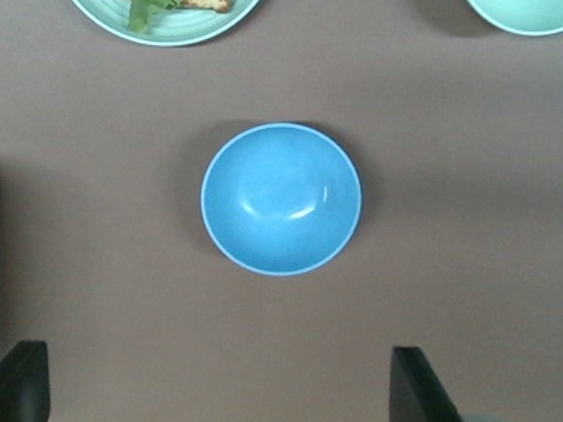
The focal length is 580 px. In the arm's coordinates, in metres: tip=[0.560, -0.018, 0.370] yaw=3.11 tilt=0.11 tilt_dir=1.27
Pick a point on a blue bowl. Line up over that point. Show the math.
Blue bowl: at (279, 188)
Where the gripper would land: (257, 149)
Gap right in the image ~ 0.020 m
Gap up in the image ~ -0.040 m
Image right, in the arm's axes = (cos(yaw), sin(yaw)) = (cos(3.11), sin(3.11)) = (-1.000, 0.032)
Image up, in the arm's axes = (-sin(yaw), cos(yaw)) = (-0.032, -1.000)
Move = gap right * image right + gap up * image up = 0.020 * (-1.000, 0.032) + (-0.040) * (-0.032, -1.000) = (-0.019, 0.041) m
New position = tip + move = (0.560, -0.018) + (-0.019, 0.041) = (0.541, 0.023) m
Distance to move = sqrt((-0.019)**2 + 0.041**2) = 0.045 m
Already lined up (within 0.02 m)? 0.045 >= 0.02, so no
